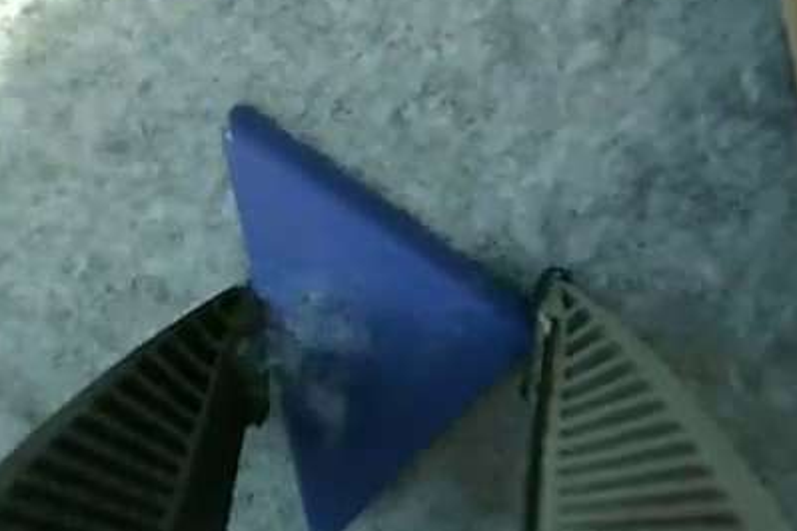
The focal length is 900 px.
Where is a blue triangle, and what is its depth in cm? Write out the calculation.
Pixel: (364, 332)
Edges: (266, 329), (499, 274)
Apparent size = √((499 - 266)² + (329 - 274)²) = 239 px
Real size ≈ 3.1 cm
Depth = focal length × real size / apparent size = 900 × 3.1 / 239 = 11.7 cm
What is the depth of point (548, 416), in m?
0.095
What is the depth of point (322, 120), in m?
0.110
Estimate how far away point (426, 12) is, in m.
0.104
